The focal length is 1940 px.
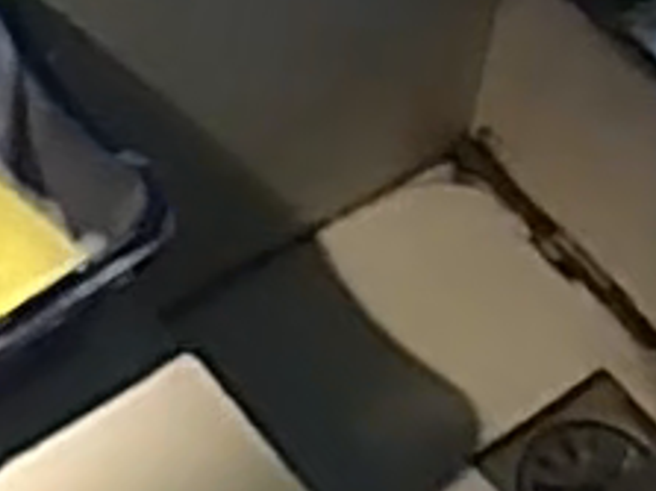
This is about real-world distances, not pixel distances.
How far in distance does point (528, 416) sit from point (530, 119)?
0.640 feet

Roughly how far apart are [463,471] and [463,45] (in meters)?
0.26

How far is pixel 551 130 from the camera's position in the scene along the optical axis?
121.8cm

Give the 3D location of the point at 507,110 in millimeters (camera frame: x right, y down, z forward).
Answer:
(112, -85, 1231)

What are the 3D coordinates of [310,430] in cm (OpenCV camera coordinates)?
(-1.0, 10.3, 107.6)

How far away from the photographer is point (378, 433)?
1.11 meters

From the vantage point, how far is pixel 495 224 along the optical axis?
48.84 inches

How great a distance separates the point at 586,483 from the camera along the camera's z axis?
1.15 m

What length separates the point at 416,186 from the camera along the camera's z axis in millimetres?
1250

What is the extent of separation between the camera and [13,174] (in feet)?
2.37

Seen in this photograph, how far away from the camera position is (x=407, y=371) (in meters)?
1.15

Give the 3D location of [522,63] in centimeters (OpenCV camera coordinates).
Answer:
(12.0, -11.3, 122.4)

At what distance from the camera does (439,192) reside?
124.8 centimetres

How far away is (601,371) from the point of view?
3.895 ft
